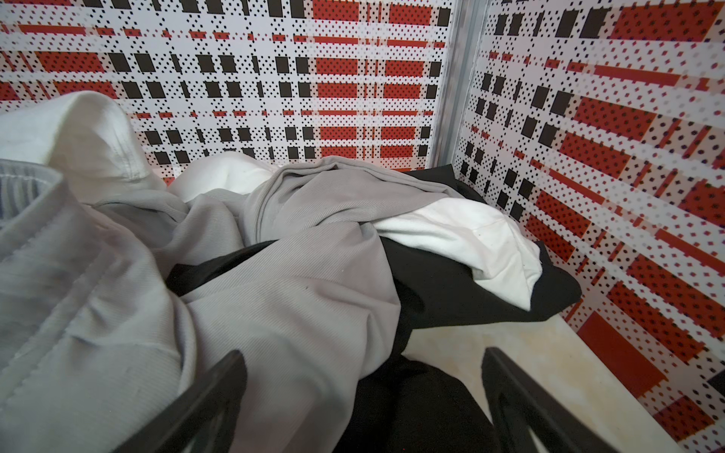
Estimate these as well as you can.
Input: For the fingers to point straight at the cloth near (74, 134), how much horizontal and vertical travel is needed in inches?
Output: left 7.3 in; up 2.4 in
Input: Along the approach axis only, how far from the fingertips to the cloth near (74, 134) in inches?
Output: 4.3 in
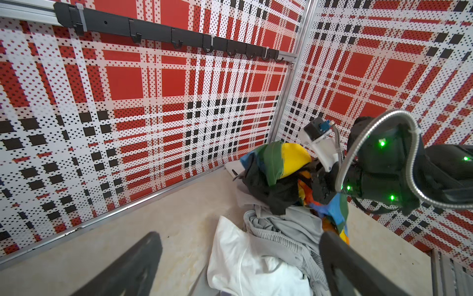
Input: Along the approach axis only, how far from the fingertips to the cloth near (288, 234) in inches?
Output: 7.8 in
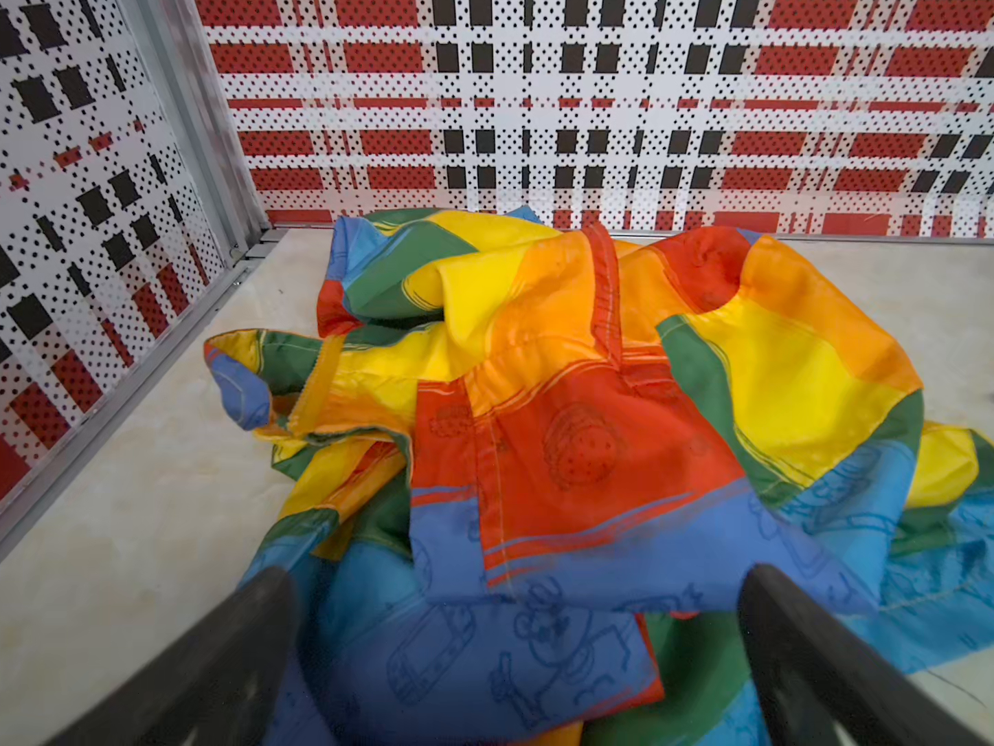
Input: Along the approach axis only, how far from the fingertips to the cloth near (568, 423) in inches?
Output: 2.7 in
